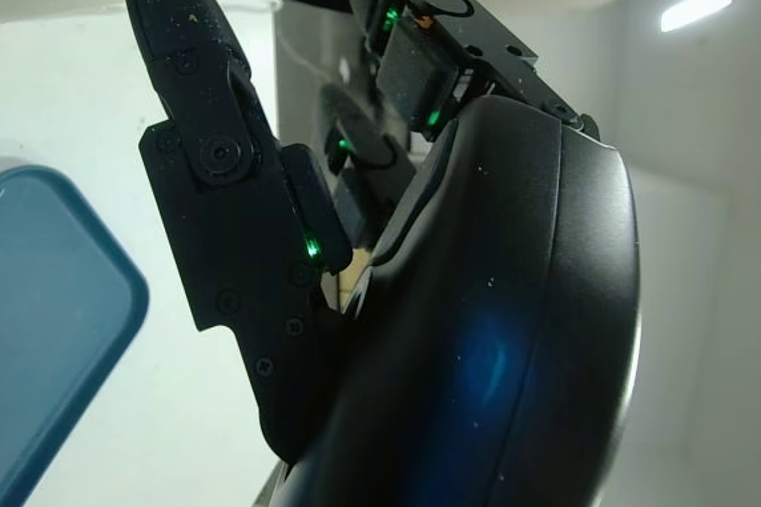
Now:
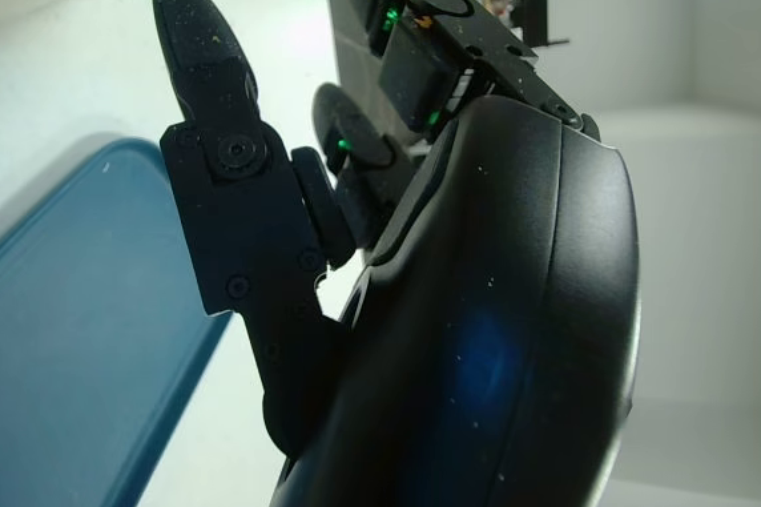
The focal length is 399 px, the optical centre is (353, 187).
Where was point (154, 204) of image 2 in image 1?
[53, 232]
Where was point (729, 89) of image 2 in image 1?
[643, 151]
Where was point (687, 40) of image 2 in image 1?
[610, 102]
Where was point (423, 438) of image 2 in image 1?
on the gripper
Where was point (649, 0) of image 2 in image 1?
[582, 63]
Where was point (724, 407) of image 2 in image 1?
[622, 443]
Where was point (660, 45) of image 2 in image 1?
[587, 104]
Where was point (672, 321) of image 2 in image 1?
hidden
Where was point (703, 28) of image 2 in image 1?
[625, 94]
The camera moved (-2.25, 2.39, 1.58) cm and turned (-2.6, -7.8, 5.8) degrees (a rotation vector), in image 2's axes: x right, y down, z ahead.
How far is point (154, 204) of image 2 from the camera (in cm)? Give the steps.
In image 1: (53, 232)
Lens distortion: small
Without the rotation = (53, 232) rotated by (2.6, 7.8, -5.8) degrees = (136, 236)
Shift in y = 236 - 204 = 32 px
Pixels from centre = 236 - 187 = 49 px
Depth = (focal length * move down - pixels from centre * move ahead) / shift = (399 * 2.39 - 49 * 1.58) / 32 = (953.61 - 77.42) / 32 = 876.19 / 32 = 27.4 cm
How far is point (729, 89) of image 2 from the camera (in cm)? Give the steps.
In image 1: (643, 151)
Lens distortion: too large to triangulate
Depth by eye: about 329.6 cm
